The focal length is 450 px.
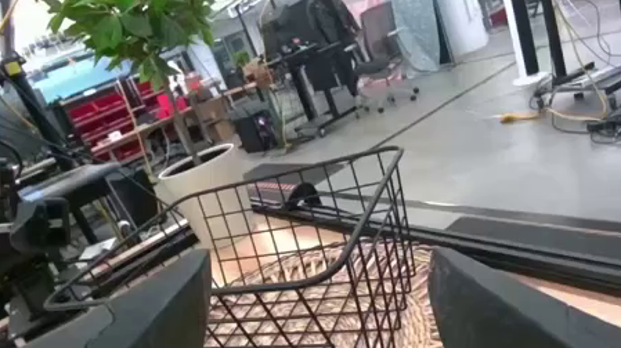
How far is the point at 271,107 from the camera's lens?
374.2 centimetres

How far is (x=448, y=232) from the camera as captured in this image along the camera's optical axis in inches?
18.10

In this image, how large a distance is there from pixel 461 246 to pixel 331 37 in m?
3.635

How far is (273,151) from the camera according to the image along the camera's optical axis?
153.42 inches

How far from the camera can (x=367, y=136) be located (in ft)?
11.884

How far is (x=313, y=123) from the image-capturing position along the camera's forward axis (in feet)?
13.046

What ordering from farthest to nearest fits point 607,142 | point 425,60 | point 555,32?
point 425,60, point 555,32, point 607,142

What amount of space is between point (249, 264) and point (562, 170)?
217.3 centimetres

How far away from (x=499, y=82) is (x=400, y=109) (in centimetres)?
85.4

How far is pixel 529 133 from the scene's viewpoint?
2858 millimetres

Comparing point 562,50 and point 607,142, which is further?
point 562,50

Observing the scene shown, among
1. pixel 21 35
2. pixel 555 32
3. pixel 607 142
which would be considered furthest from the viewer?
pixel 21 35

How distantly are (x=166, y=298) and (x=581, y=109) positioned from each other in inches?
127.45

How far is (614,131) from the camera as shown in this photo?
248.1 cm

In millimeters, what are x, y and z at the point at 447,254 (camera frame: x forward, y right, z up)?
(102, 30, -18)

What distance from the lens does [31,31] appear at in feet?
11.957

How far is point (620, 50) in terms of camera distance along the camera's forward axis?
10.256ft

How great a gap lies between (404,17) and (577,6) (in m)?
1.416

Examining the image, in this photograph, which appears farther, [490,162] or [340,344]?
[490,162]

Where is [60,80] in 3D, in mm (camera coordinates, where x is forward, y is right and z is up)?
(3588, -2060, 770)

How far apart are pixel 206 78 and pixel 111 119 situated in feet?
3.188

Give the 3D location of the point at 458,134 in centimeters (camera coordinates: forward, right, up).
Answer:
(323.0, 102.2, 27.2)

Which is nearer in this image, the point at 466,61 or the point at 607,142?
the point at 607,142
